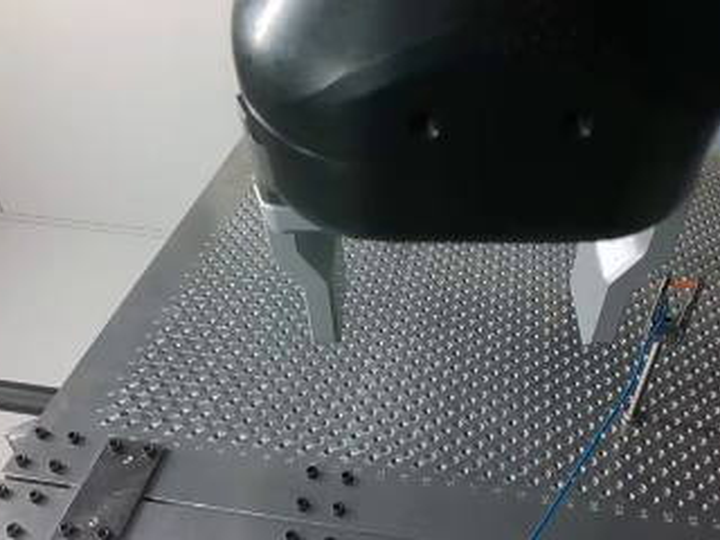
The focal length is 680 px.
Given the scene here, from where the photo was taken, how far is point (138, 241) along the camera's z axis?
2029 millimetres

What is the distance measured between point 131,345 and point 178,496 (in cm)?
19.3

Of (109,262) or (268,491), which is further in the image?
(109,262)

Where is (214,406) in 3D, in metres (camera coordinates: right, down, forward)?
(-0.134, 0.126, 0.642)

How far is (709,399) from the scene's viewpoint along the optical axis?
635 millimetres

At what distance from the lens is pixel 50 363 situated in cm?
165.9

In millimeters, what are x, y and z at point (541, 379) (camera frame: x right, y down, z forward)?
(179, 108, 661)

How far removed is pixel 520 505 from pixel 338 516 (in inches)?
5.90

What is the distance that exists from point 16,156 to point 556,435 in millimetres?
1801

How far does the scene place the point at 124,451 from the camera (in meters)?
0.599

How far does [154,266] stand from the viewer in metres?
0.806

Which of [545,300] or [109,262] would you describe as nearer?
[545,300]

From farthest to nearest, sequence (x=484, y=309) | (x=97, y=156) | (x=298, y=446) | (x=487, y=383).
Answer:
(x=97, y=156) → (x=484, y=309) → (x=487, y=383) → (x=298, y=446)

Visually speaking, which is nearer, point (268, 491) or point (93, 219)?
point (268, 491)

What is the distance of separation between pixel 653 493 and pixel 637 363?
0.511 ft

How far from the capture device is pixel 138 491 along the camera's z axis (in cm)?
56.8

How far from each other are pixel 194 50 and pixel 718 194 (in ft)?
3.914

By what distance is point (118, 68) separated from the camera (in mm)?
1708

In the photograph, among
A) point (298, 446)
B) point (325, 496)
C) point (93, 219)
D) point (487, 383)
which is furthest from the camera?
point (93, 219)

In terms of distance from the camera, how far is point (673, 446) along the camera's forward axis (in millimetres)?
593

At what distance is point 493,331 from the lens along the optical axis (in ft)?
2.343

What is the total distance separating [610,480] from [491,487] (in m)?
0.104

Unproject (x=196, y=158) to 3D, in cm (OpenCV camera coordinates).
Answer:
(-41.9, -28.7, 181.9)
